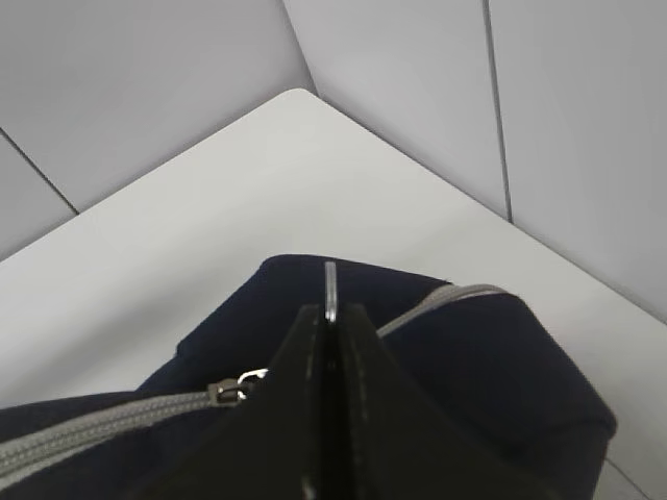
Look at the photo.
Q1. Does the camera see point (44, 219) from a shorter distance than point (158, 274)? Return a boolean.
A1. false

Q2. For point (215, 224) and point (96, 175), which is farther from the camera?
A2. Probably point (96, 175).

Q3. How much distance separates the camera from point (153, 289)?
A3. 0.510 m or so.

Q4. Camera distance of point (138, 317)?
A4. Estimated at 0.486 m.

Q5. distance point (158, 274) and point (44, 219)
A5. Just about 0.239 m.

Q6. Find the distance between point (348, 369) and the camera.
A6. Roughly 0.088 m.

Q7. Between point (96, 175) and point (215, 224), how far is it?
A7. The distance is about 0.216 m.

